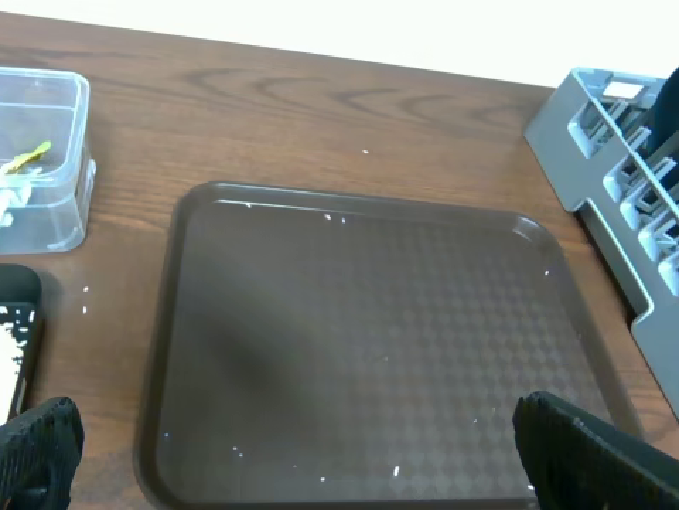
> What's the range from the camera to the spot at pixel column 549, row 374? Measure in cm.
About 43.1 centimeters.
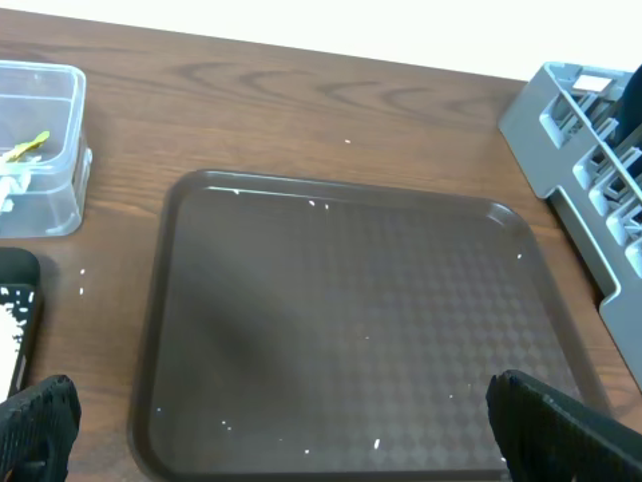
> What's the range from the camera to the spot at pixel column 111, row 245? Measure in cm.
About 38.8 centimeters.
